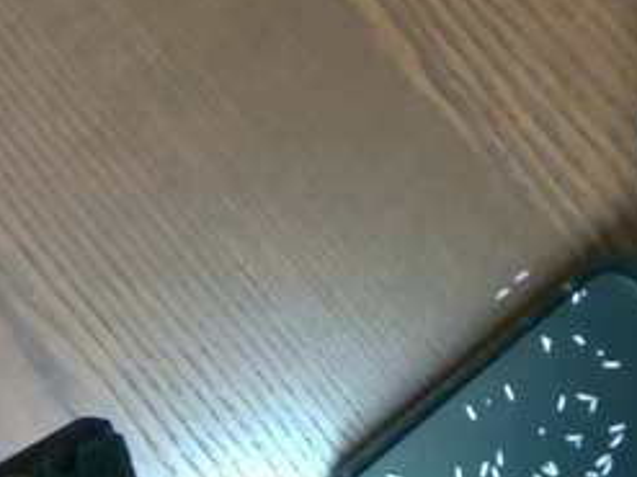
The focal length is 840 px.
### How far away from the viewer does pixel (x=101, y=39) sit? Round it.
It's about 15 in away.

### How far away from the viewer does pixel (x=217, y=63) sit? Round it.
It's about 15 in away.

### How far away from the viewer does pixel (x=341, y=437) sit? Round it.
It's about 14 in away.

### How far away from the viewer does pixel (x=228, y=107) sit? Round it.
It's about 15 in away.

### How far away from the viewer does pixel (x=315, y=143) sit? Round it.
It's about 14 in away.

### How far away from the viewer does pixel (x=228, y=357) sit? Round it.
It's about 14 in away.

